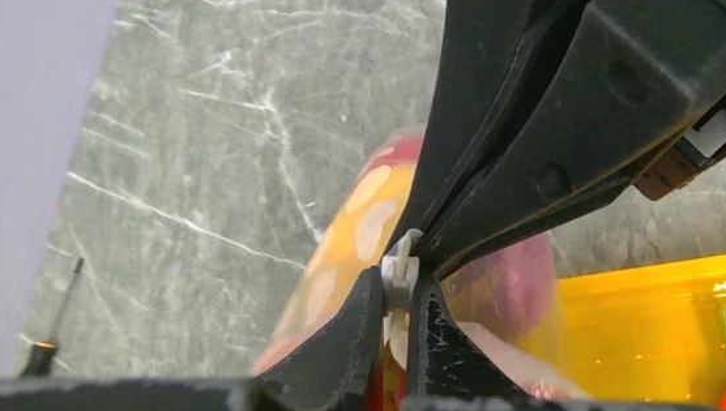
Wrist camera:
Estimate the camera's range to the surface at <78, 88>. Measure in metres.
0.574
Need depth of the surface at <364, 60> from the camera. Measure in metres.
0.487
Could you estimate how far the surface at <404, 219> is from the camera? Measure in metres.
0.148
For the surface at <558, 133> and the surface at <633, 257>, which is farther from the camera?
surface at <633, 257>
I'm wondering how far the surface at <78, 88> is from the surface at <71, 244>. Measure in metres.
0.153
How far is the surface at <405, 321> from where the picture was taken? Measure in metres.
0.118
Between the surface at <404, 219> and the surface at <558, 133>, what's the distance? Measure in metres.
0.055
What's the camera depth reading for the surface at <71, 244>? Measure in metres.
0.534
